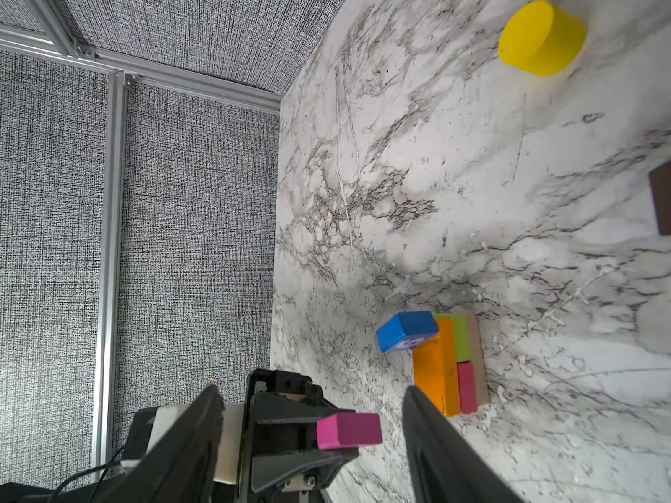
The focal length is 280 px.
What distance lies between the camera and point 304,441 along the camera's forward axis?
23.0cm

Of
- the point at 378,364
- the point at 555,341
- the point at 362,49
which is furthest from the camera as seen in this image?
the point at 362,49

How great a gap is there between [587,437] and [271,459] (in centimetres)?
18.9

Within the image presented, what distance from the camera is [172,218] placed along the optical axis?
27.13 inches

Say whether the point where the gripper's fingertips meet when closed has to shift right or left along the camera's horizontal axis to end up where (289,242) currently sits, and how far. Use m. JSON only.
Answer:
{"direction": "left", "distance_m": 0.097}

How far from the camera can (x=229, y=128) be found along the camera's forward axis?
746 mm

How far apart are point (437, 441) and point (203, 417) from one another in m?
0.062

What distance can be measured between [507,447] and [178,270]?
0.725 m

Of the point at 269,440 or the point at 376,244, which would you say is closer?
the point at 269,440

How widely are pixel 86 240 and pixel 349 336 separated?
0.643 metres

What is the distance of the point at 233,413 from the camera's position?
23.0 centimetres

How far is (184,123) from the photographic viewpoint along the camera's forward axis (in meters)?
0.693

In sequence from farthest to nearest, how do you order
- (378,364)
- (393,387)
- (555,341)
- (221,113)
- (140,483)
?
(221,113)
(378,364)
(393,387)
(555,341)
(140,483)

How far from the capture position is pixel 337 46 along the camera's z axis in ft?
1.442

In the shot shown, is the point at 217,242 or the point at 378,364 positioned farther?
the point at 217,242

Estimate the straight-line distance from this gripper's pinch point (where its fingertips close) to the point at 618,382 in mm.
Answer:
162

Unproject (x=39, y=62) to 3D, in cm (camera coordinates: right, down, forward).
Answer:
(-64.8, -38.8, 54.9)

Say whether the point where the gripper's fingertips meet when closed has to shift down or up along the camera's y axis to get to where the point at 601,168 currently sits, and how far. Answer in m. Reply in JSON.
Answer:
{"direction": "up", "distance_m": 0.089}

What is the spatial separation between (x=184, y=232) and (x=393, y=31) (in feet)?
2.062

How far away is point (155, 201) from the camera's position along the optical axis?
0.670 metres

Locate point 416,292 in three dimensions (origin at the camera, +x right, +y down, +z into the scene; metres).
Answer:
(0.077, 0.036, 0.280)

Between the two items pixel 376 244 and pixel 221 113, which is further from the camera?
pixel 221 113

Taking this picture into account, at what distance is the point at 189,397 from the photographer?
72.1cm

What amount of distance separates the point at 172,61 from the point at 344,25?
1.536ft

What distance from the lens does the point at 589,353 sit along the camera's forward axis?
0.165 m

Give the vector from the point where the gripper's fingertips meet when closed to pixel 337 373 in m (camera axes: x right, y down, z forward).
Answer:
(0.010, 0.118, 0.321)

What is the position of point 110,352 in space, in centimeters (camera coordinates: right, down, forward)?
(-52.0, 21.9, 61.5)
